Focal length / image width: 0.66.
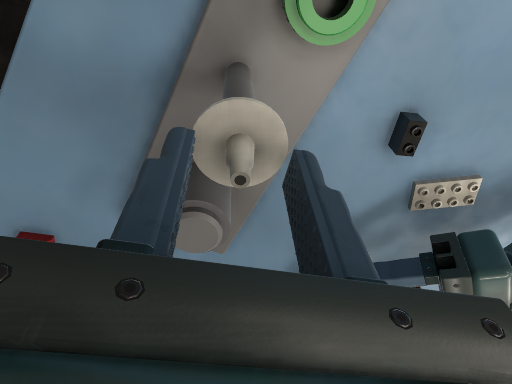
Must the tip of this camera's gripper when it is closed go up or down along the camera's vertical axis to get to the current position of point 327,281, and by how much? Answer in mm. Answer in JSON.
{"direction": "down", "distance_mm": 33}

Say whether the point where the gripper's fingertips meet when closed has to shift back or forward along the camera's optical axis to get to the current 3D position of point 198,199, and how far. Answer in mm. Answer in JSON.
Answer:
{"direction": "forward", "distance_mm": 99}

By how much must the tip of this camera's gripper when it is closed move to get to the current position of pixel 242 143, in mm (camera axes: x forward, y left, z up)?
(-2, -1, 7)

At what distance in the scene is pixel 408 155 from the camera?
29.1 cm

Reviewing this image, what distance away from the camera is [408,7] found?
244 mm

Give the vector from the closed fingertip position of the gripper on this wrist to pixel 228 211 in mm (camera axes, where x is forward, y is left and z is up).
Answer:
(117, 15, -30)

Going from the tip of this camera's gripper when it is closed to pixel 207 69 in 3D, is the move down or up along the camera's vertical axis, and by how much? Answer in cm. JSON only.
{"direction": "up", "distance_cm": 7.5}

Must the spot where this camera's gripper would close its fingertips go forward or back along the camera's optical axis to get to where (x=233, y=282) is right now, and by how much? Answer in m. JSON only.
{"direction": "back", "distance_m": 0.088}

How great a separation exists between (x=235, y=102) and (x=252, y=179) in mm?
41

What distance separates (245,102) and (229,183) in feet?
0.140

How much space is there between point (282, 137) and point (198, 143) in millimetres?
39

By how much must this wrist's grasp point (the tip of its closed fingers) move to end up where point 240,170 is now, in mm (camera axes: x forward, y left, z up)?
(-16, 0, -6)

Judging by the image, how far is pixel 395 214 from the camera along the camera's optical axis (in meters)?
0.353

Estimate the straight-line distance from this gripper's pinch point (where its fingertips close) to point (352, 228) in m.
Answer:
0.063

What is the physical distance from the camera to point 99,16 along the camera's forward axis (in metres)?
0.237

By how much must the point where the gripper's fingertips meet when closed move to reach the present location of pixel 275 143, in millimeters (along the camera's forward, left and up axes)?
(9, -16, 8)

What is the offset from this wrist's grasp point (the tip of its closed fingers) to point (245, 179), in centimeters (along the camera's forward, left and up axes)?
(-1.5, -0.2, -1.0)

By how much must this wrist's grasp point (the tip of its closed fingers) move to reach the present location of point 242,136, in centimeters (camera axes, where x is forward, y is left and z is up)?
(0.3, 0.0, 1.0)

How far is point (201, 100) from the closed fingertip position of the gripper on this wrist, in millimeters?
131

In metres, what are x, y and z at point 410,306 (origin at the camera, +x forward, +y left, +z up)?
(0.069, -0.031, -0.023)
